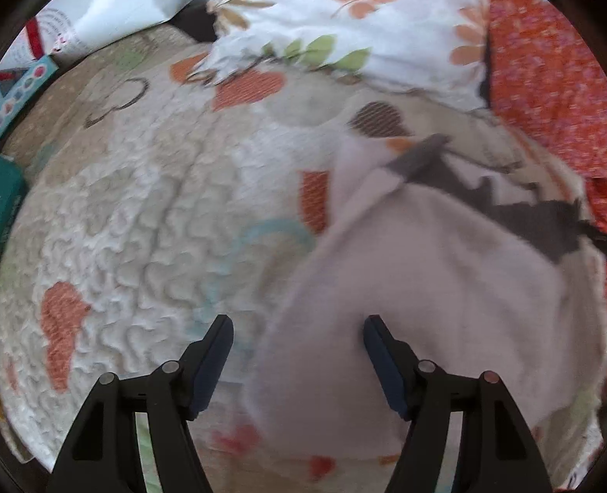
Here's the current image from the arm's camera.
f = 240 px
Between the surface at (424, 147) and the quilted heart-print mat located at (139, 236), which is further from where the shot was taken?
surface at (424, 147)

Where in the image do you see the small pale pink garment, and how far from the camera (in cm)?
(438, 275), 14.3cm

The surface at (430, 339) closer than the surface at (123, 95)? True or false?
True

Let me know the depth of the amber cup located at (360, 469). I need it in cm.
Not in view

